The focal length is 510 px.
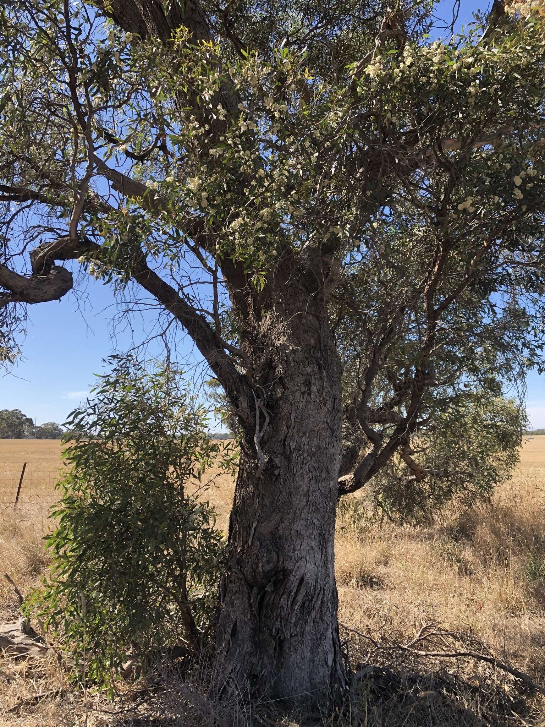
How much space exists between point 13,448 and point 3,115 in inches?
2461

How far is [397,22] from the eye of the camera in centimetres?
487

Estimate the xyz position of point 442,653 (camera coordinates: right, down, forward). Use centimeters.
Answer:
(154, 263, 465)

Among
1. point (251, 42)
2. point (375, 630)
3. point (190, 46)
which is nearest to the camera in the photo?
point (190, 46)

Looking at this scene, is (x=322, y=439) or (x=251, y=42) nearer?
(x=322, y=439)

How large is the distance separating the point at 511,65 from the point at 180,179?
242 centimetres

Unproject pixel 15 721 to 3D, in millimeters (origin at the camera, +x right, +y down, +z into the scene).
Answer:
(-1881, 2624, 3760)

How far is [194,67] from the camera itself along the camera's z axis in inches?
154

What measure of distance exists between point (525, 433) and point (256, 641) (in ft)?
25.8

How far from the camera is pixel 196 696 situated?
3582 millimetres

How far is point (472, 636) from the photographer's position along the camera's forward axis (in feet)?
16.9

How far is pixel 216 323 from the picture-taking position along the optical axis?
420cm

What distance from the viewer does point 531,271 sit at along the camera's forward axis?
14.8ft

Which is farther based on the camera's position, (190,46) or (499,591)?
(499,591)

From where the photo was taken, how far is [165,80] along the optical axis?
4.04 meters

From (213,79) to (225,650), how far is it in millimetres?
4214

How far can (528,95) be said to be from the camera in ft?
11.8

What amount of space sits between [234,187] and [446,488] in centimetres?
758

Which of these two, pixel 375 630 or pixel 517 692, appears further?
pixel 375 630

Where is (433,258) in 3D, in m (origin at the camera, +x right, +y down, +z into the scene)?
(1.63, -1.06, 5.20)

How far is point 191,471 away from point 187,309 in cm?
142

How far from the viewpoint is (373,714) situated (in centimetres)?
370

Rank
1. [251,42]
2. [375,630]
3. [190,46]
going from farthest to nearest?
[251,42] → [375,630] → [190,46]
